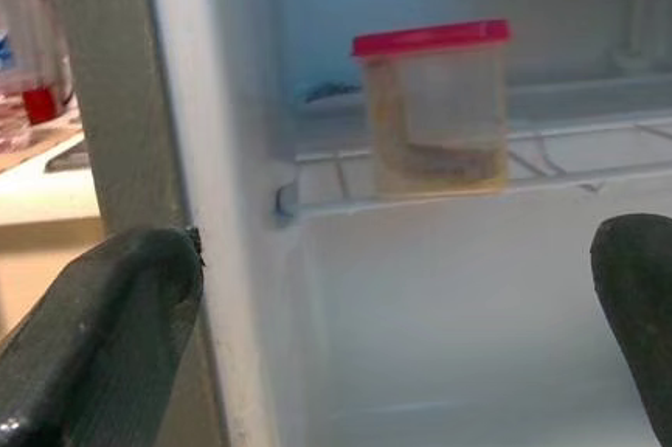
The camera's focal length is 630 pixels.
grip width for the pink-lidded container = 5.7 cm
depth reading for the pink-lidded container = 25.7 cm
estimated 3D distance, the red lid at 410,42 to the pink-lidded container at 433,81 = 1.9 cm
